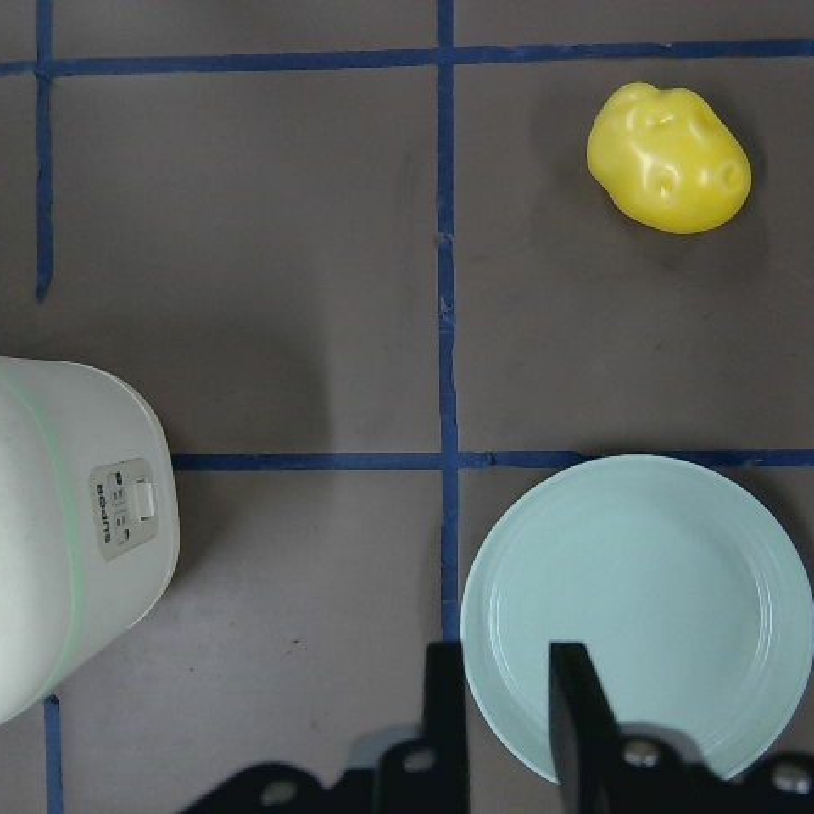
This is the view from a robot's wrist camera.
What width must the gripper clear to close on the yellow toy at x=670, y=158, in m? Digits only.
0.094

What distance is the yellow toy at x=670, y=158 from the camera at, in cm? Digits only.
41.9

